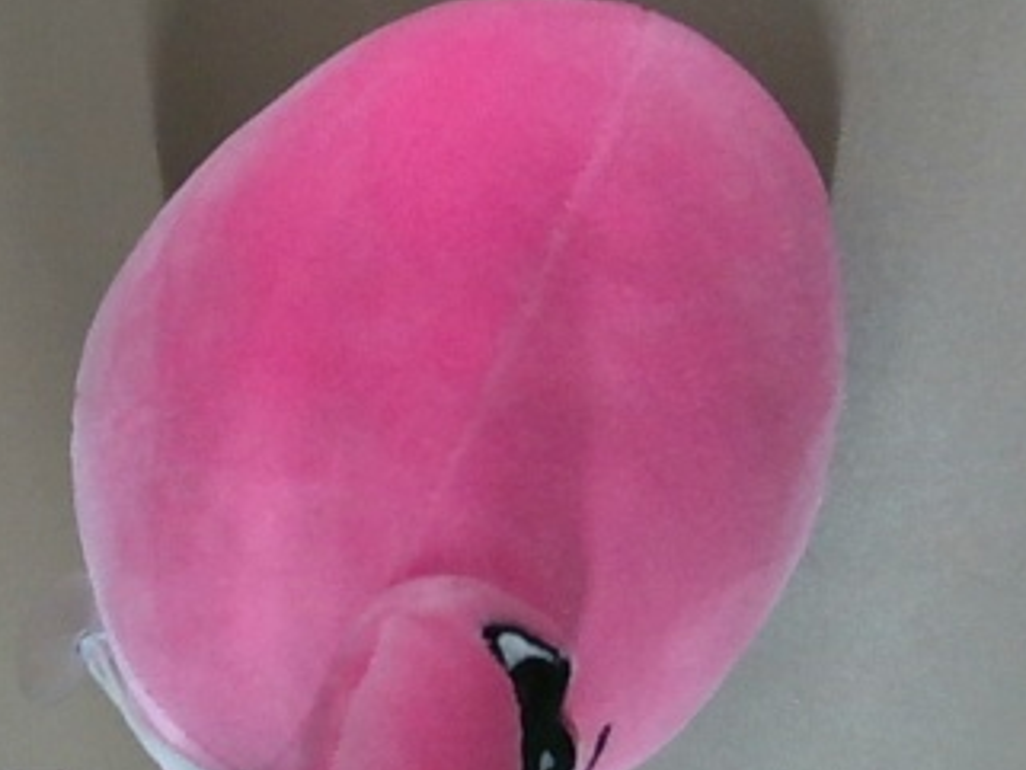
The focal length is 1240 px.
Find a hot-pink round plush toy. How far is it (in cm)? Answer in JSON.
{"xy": [461, 375], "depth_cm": 18.2}
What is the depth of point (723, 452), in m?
0.198
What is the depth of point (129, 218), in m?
0.315
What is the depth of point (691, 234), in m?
0.199
